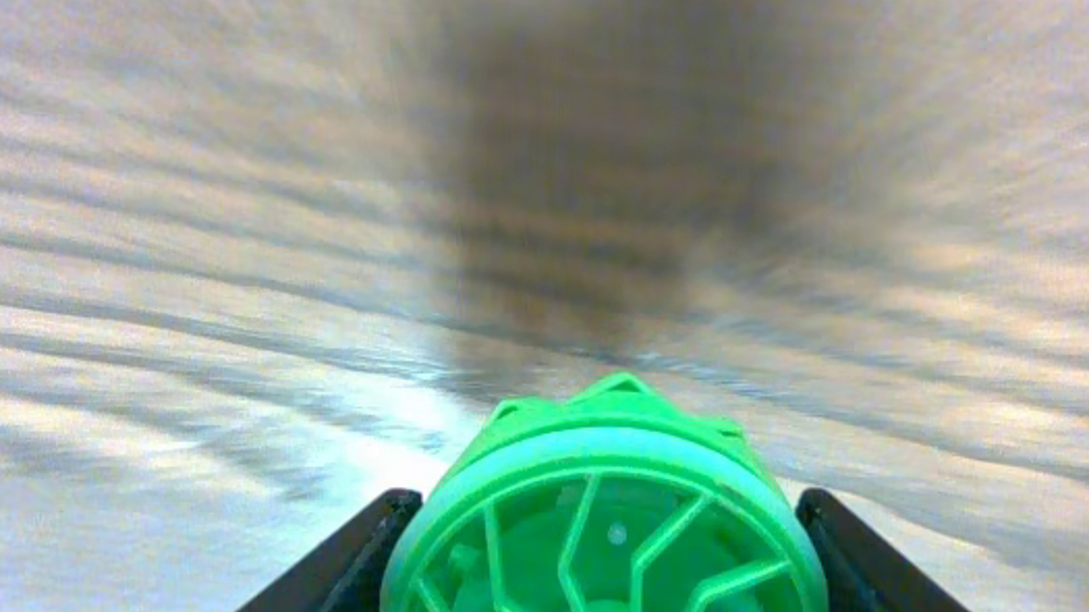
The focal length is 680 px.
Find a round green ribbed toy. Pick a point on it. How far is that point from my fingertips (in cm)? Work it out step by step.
Where the fingertips would meet: pixel (587, 528), depth ≈ 9.5 cm
Round green ribbed toy: pixel (604, 546), depth ≈ 8.3 cm
Forward = object depth - fingertip depth = 8.3 - 9.5 = -1.2 cm
Right of the fingertips ≈ 0.2 cm
Down from the fingertips ≈ -0.2 cm
Total distance = sqrt(forward^2 + right^2 + down^2) = sqrt((-1.2)^2 + 0.2^2 + (-0.2)^2) = 1.2 cm
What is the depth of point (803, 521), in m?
0.091
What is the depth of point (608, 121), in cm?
14.7
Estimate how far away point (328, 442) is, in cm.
15.2
